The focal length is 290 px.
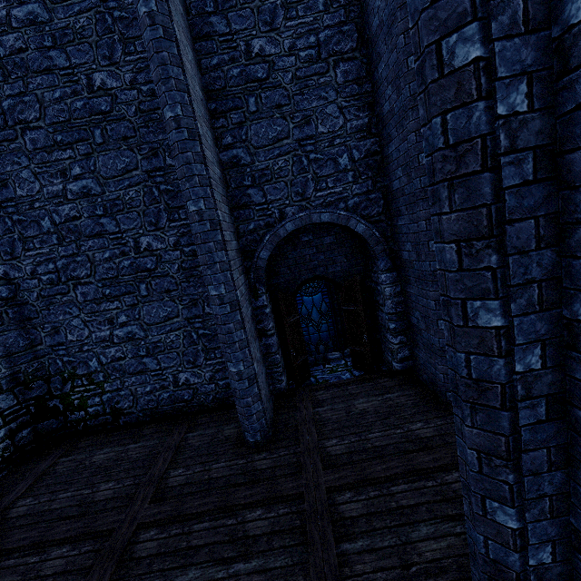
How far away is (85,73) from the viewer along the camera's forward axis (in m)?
6.23

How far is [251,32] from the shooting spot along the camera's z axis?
20.1 ft

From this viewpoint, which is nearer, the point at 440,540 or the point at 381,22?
the point at 440,540

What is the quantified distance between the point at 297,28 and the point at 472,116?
6506mm

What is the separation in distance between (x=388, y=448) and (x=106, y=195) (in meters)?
7.86

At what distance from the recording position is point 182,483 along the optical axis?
523cm

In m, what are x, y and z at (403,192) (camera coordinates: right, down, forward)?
(2.27, -1.96, 5.83)

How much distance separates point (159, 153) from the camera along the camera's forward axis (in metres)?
6.51

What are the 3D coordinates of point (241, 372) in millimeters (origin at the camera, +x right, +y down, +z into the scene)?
(-916, 1549, 5477)

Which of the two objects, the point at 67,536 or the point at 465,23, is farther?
the point at 67,536

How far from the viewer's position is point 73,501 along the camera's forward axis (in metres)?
5.32

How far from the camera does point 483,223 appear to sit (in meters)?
1.70

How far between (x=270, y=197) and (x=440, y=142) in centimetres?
530

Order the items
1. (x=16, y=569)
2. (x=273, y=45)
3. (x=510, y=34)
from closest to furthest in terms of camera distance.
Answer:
(x=510, y=34)
(x=16, y=569)
(x=273, y=45)

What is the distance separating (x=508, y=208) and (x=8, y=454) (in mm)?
10227

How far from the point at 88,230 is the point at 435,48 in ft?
24.8

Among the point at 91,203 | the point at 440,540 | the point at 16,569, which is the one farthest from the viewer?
the point at 91,203

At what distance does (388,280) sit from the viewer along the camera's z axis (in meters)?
6.84

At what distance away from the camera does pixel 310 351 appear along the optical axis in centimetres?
1052

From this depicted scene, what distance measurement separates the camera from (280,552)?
3.73 meters

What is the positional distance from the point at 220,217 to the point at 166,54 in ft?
8.44

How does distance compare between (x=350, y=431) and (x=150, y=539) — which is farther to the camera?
(x=350, y=431)

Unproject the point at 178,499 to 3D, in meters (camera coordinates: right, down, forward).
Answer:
(-1.87, 3.49, 4.84)
